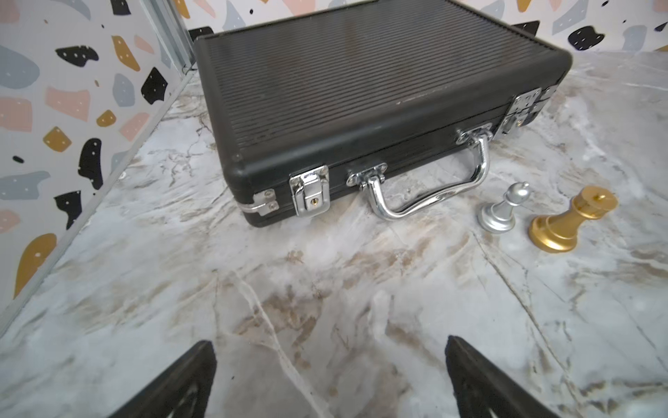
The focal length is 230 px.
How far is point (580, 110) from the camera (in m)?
0.263
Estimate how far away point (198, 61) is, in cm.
22.0
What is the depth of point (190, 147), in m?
0.253
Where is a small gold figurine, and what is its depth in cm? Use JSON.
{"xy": [553, 230], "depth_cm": 16.6}
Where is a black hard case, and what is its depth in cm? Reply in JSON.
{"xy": [353, 87], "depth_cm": 18.4}
